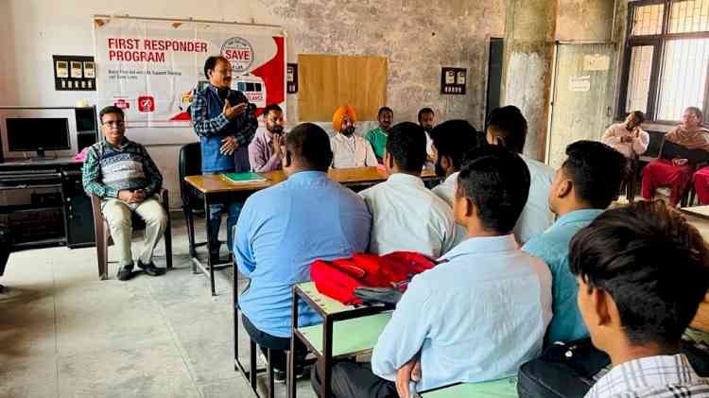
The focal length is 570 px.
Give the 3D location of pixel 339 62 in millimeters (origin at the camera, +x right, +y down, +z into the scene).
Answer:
(-180, -1668, 6992)

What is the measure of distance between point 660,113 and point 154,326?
7450mm

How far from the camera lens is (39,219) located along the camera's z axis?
17.0 ft

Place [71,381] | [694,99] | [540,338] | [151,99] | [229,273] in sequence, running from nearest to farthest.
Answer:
[540,338]
[71,381]
[229,273]
[151,99]
[694,99]

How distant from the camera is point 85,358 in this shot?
120 inches

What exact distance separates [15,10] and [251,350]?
4.53m

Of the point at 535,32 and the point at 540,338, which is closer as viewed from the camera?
the point at 540,338

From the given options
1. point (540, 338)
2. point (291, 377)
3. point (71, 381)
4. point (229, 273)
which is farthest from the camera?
point (229, 273)

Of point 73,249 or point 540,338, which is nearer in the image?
point 540,338

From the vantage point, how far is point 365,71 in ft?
23.4

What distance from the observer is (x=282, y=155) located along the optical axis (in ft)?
16.4

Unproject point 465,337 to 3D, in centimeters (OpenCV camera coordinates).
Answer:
(28, 35, 143)

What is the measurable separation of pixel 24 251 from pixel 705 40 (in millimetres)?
8189

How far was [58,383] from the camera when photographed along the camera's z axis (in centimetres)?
279

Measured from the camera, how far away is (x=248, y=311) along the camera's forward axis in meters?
2.43

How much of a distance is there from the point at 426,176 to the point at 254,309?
2.71 m

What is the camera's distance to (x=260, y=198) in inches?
90.4

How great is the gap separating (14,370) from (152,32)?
4.02 m

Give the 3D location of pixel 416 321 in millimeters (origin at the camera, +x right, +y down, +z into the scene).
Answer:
(156, 309, 1436)

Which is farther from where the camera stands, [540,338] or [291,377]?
[291,377]

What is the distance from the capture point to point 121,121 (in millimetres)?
4457

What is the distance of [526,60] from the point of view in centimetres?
625

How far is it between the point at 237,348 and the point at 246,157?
2.14 m
